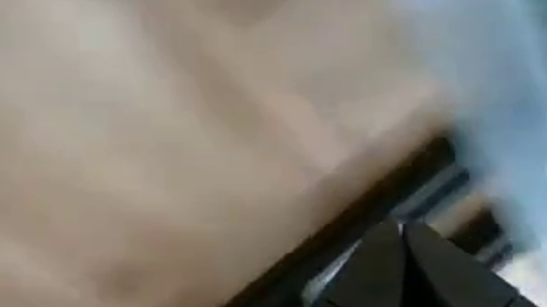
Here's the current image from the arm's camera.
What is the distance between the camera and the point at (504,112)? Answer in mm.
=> Its depth is about 255 mm.
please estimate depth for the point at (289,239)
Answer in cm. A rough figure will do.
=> 27 cm, roughly.
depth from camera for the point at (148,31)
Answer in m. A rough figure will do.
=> Its depth is about 0.20 m.
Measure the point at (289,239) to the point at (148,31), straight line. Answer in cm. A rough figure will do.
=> Approximately 11 cm.
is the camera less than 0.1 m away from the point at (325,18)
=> No
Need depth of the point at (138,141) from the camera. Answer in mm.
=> I'd estimate 225 mm.
